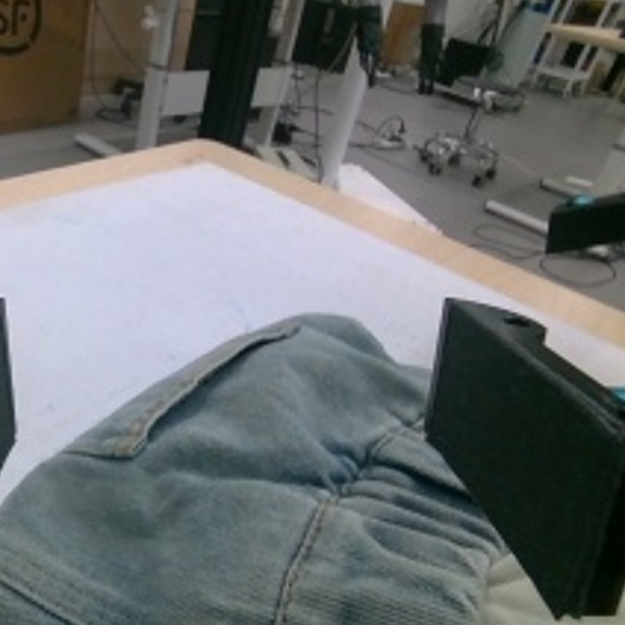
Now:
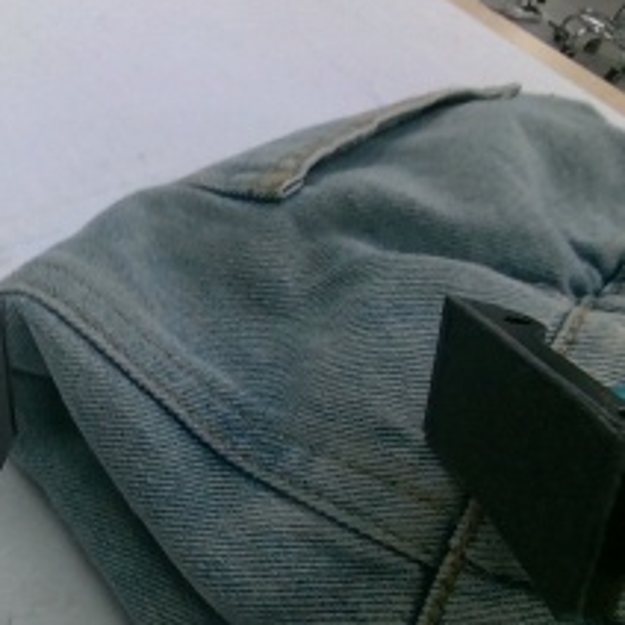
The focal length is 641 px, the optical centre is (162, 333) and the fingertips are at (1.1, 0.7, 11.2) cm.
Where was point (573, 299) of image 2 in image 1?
[333, 489]
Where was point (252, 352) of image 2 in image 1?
[129, 567]
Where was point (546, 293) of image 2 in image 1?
[309, 492]
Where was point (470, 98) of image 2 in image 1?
[263, 343]
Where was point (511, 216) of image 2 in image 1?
[282, 442]
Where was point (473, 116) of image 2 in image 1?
[261, 362]
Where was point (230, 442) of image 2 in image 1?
out of view
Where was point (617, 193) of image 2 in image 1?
[366, 397]
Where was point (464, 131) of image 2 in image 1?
[253, 378]
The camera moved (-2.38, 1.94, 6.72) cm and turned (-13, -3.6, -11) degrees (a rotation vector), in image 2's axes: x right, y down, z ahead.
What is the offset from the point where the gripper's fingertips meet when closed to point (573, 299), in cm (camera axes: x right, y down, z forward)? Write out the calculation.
Same point in image 1: (333, 489)
Lens distortion: small
Without the rotation = (333, 489) rotated by (13, 3.6, 11) degrees = (351, 376)
Parallax in x = 351 - 573 = -222 px
Pixels from centre = 351 - 162 = 189 px
Depth = (focal length * move right - pixels from centre * move ahead) / parallax = (641 * (-2.38) - 189 * 6.72) / (-222) = (-1525.58 - 1270.08) / (-222) = -2795.66 / (-222) = 12.6 cm
Right of the camera = (x - centre x) * depth / focal length = (573 - 162) * 12.6 / 641 = 8.1 cm
Down from the camera = (y - centre y) * depth / focal length = (299 - 333) * 12.6 / 641 = -0.7 cm
Offset = (right, down, depth) - fingertips = (8.1, -0.7, 12.6) - (1.1, 0.7, 11.2) = (7.0, -1.4, 1.4) cm
Between the fingers? no
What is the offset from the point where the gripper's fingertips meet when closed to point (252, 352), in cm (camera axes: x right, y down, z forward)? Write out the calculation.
Same point in image 1: (129, 567)
Lens distortion: small
Without the rotation = (129, 567) rotated by (13, 3.6, 11) degrees = (142, 407)
Parallax in x = 142 - 252 = -110 px
Pixels from centre = 142 - 162 = -20 px
Depth = (focal length * move right - pixels from centre * move ahead) / parallax = (641 * (-2.38) - (-20) * 6.72) / (-110) = (-1525.58 - (-134.4)) / (-110) = -1391.18 / (-110) = 12.6 cm
Right of the camera = (x - centre x) * depth / focal length = (252 - 162) * 12.6 / 641 = 1.8 cm
Down from the camera = (y - centre y) * depth / focal length = (352 - 333) * 12.6 / 641 = 0.4 cm
Offset = (right, down, depth) - fingertips = (1.8, 0.4, 12.6) - (1.1, 0.7, 11.2) = (0.7, -0.3, 1.4) cm
Between the fingers? maybe
